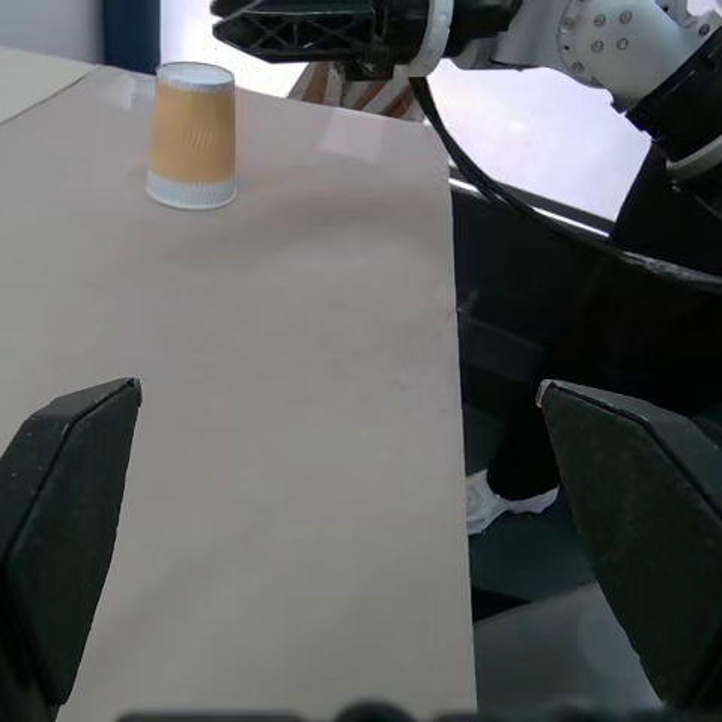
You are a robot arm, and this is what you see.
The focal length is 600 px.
- Can you estimate how long the tan paper cup at <193, 131> is in cm? Return JSON.
- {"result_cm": 10.1}
- teleop here, will the tan paper cup at <193, 131> fit between the pads at 3 cm open? Return JSON.
- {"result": false}
- What's the z-distance of the tan paper cup at <193, 131> from the camera in cm? Return JSON.
- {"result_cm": 41.0}
